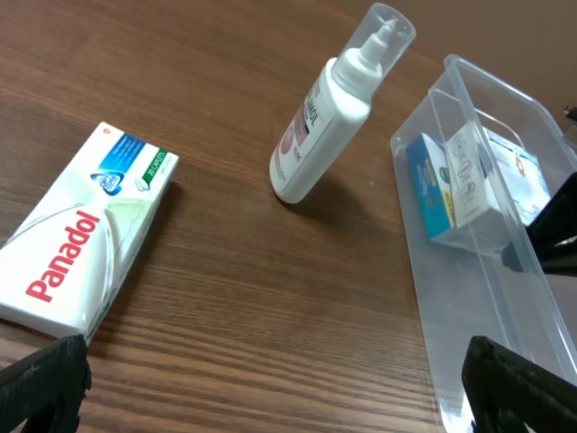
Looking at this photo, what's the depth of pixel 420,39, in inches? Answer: 23.6 in or so.
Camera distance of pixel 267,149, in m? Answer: Close to 0.326 m.
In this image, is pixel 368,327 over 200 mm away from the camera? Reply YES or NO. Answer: YES
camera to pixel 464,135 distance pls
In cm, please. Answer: Somewhere near 30.3 cm.
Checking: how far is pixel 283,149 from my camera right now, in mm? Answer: Estimated at 283 mm.
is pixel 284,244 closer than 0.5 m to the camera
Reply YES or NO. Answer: YES
